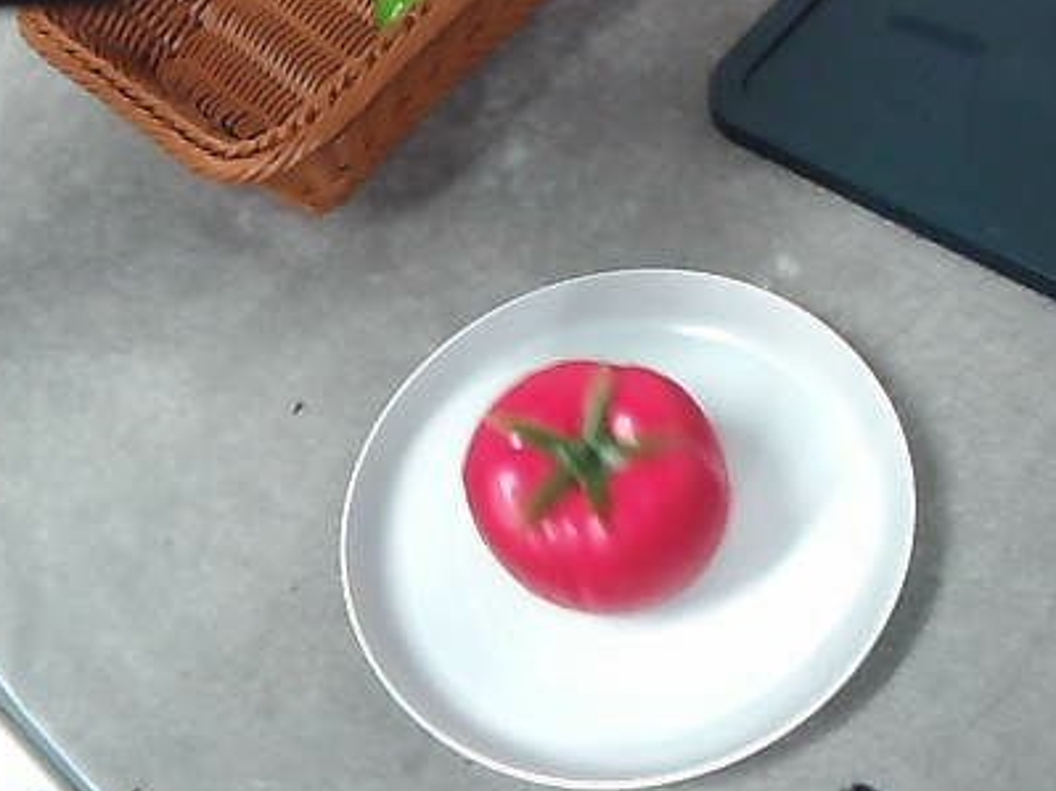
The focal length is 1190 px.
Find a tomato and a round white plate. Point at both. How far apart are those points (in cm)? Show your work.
Tomato: at (596, 477), depth ≈ 34.8 cm
Round white plate: at (668, 691), depth ≈ 37.1 cm
Difference across the image ≈ 7.0 cm
Depth difference = 37.1 - 34.8 = 2.3 cm
Straight-line distance = √(difference across the image² + depth difference²) = √(7.0² + 2.3²) = 7.4 cm
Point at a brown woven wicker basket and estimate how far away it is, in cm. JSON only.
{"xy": [236, 48], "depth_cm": 55.2}
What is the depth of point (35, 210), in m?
0.559
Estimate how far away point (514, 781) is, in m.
0.378
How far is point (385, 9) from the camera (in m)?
0.493
